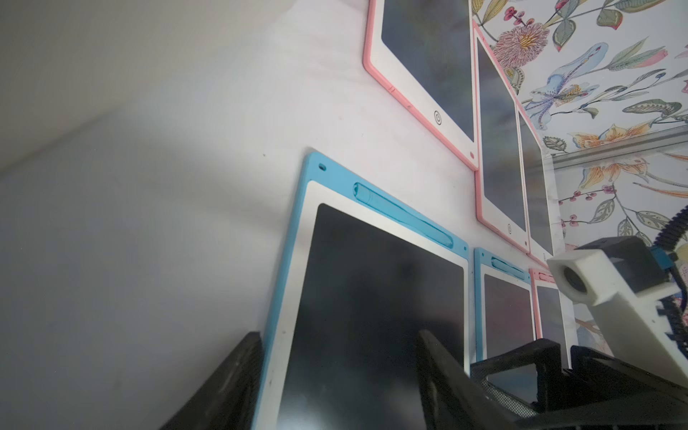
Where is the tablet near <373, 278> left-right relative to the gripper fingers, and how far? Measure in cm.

It's 1.9 centimetres right.

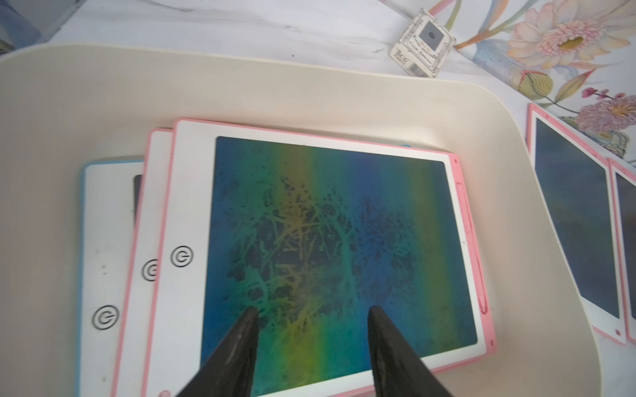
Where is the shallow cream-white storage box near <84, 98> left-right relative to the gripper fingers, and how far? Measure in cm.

It's 13.9 centimetres left.

